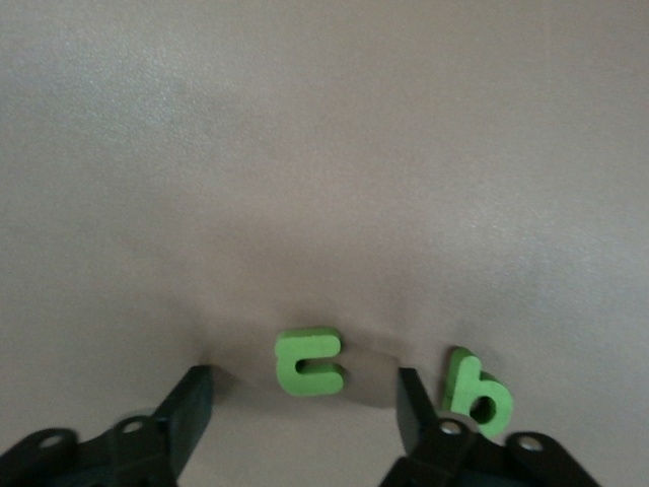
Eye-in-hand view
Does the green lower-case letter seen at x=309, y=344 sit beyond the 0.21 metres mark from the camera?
No.
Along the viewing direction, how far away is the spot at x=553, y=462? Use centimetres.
9.4 centimetres.
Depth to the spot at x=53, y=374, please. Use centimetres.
14.8 centimetres.
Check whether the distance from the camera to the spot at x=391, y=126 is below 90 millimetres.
No.
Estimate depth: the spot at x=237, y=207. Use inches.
5.6 inches.
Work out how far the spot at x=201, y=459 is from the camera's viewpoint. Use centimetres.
15.6 centimetres.
